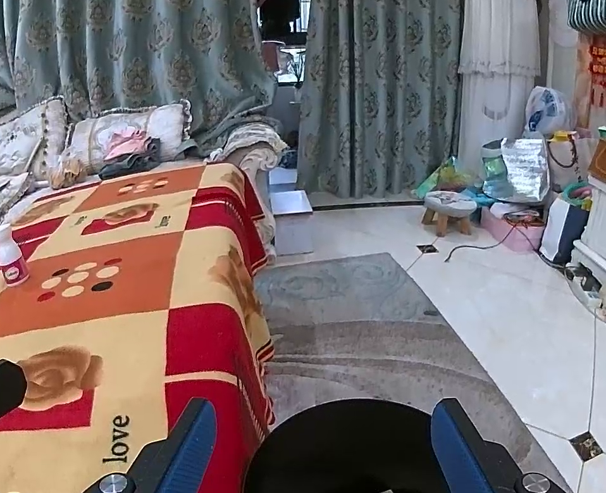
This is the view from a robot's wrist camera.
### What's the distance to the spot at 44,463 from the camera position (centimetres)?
26.2 centimetres.

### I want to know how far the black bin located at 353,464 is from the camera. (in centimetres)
37.6 centimetres.

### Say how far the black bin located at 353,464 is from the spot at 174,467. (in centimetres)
36.3 centimetres.

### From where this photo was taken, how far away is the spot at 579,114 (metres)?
1.644 metres.

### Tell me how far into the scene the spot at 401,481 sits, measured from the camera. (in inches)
14.5 inches.

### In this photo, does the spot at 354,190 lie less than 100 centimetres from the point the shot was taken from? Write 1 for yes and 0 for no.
0

